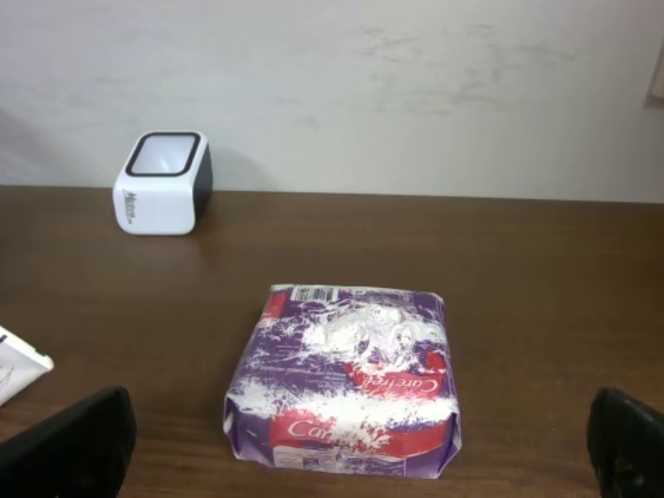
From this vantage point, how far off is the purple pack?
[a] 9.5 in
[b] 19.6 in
a
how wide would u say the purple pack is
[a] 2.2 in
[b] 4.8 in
b
